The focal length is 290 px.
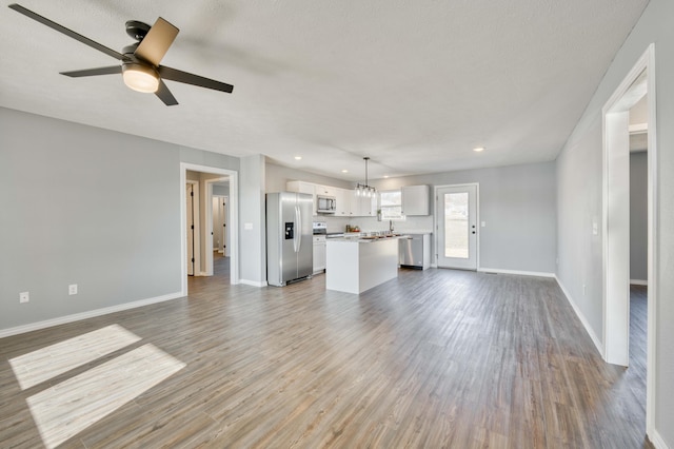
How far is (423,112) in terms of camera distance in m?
3.34

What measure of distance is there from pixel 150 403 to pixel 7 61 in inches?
114

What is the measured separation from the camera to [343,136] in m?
4.25

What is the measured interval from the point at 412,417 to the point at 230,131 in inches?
155

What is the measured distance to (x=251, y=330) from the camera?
3.32 meters

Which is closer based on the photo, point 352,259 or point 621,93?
point 621,93

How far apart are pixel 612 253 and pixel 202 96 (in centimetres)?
407

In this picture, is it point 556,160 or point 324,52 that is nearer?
point 324,52

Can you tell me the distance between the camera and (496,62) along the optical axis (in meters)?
2.29

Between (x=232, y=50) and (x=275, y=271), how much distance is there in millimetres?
4158

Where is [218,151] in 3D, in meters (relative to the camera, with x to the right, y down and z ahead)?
(-2.16, -1.33, 5.21)

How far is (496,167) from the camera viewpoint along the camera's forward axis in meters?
6.70

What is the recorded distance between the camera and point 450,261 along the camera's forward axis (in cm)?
735

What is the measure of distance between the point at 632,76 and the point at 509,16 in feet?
3.12

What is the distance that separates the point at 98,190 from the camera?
12.8 ft

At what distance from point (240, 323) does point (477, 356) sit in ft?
8.73

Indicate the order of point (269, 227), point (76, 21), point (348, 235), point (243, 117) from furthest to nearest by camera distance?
point (348, 235) > point (269, 227) > point (243, 117) > point (76, 21)

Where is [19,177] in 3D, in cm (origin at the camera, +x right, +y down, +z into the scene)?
(-365, -54, 330)

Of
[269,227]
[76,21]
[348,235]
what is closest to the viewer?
[76,21]

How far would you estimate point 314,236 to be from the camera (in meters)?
6.75

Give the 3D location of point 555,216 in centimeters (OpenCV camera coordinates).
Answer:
(458, -17, 601)

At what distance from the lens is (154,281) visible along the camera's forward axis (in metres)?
4.48

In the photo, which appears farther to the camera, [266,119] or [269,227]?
[269,227]
